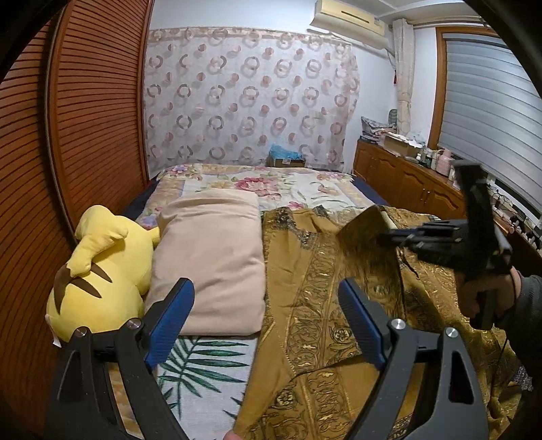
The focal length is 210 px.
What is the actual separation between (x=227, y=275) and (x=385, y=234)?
212mm

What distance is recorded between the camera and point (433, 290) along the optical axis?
9.40 inches

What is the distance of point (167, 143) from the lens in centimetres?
179.5

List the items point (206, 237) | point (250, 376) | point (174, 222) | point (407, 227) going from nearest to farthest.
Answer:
1. point (250, 376)
2. point (206, 237)
3. point (174, 222)
4. point (407, 227)

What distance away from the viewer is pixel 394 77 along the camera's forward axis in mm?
1665

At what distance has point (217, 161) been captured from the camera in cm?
199.5

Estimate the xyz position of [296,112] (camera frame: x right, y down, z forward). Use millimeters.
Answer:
(318, -1156, 1855)

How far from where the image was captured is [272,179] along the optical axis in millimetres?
1284

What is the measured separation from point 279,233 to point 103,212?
413mm

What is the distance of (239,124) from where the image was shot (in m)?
1.838

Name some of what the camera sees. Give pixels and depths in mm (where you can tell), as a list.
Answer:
- beige pillow (210, 257): 231 mm
- floral bedspread (271, 182): 1238 mm
- yellow plush toy (98, 277): 322 mm
- mustard-gold patterned garment (314, 304): 219 mm
- wooden cabinet (406, 179): 1470 mm
- wooden louvred wardrobe (88, 118)

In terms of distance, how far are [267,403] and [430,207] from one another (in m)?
1.706

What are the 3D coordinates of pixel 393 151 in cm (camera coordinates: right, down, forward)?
(120.7, -71.9, 161.4)

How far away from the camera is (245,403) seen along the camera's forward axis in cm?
12.7

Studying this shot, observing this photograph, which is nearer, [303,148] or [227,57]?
[227,57]

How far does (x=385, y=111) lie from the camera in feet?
6.355

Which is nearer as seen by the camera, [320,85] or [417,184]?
[417,184]

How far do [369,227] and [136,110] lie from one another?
1.173 m
